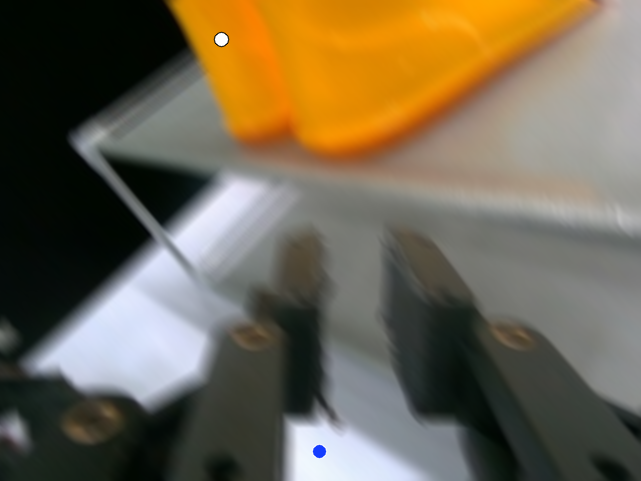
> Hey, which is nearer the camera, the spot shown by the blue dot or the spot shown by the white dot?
The spot shown by the white dot.
